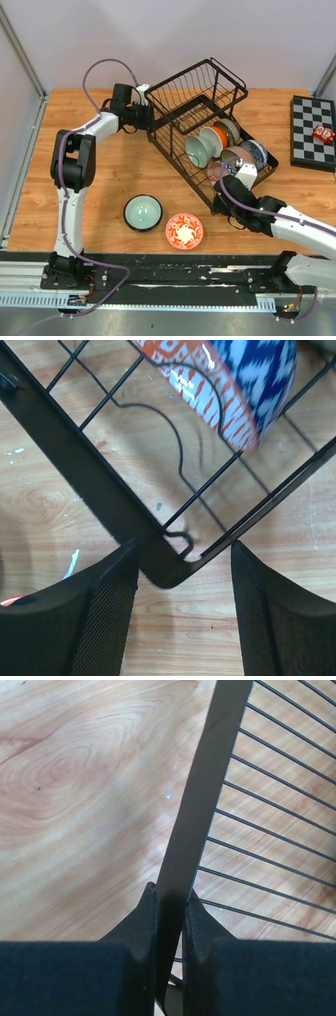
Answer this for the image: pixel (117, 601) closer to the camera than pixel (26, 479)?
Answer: Yes.
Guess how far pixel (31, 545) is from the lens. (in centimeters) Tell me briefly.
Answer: Roughly 27.2 centimetres.
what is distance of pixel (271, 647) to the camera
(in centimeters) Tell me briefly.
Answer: Its depth is about 6.3 centimetres.
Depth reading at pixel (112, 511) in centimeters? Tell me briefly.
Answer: The depth is 21.1 centimetres.
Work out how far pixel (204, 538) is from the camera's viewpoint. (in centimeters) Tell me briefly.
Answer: About 21.9 centimetres from the camera.
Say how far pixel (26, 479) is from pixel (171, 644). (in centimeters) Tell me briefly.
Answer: 18.2 centimetres or so.
